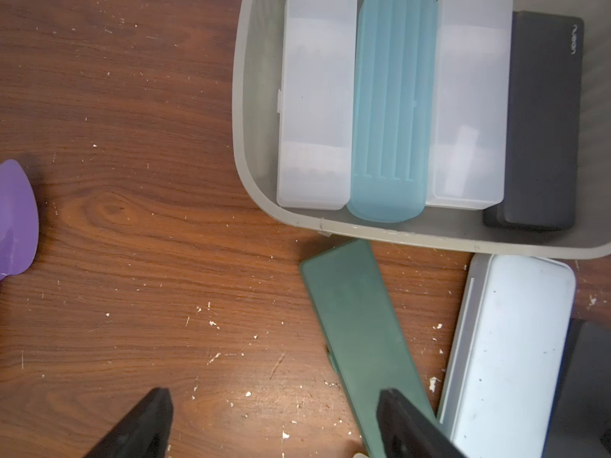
Would lifting the purple trowel straight up in the picture leave it on the right side of the image?

no

Would an arrow drawn from the gripper pointing toward the purple trowel aim to the left or right?

left

